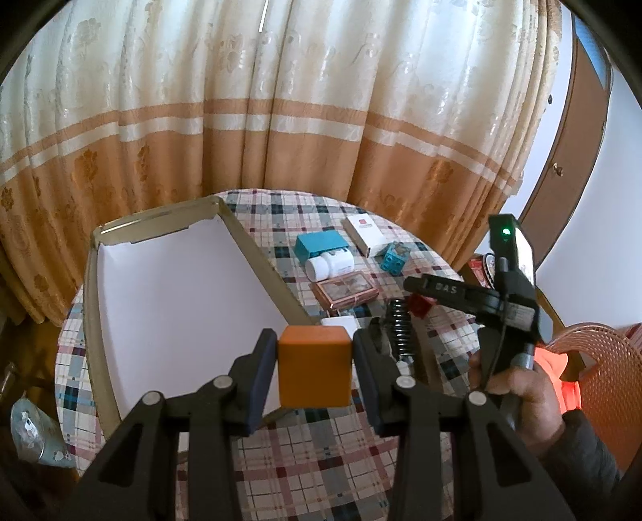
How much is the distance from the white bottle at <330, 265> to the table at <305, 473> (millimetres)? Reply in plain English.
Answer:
Around 228 mm, point to point.
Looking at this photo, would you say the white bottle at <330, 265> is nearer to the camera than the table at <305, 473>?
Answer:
nope
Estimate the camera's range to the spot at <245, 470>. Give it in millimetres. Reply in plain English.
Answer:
It's about 144 mm away.
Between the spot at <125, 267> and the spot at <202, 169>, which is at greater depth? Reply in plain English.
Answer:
The spot at <202, 169>, I'd say.
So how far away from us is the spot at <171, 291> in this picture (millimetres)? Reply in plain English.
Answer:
Roughly 245 mm from the viewpoint.
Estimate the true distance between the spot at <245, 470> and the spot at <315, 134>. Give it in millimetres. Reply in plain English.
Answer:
About 528 mm apart.
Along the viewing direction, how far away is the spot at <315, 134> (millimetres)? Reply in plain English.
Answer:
I'd estimate 434 mm.
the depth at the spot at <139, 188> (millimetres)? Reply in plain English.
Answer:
I'd estimate 393 mm.
